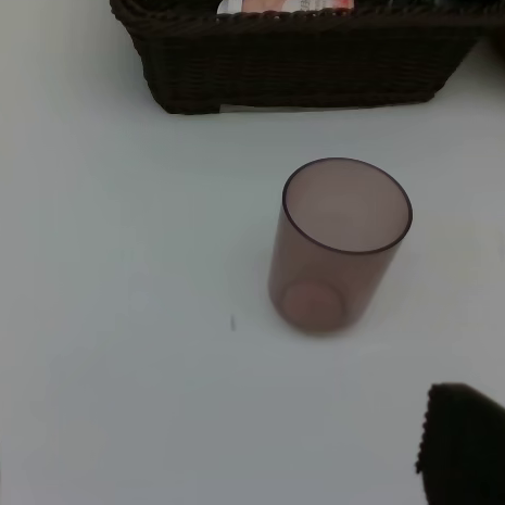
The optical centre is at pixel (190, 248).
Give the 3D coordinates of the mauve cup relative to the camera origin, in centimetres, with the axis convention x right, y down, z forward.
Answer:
[9.3, -1.6, 39.5]
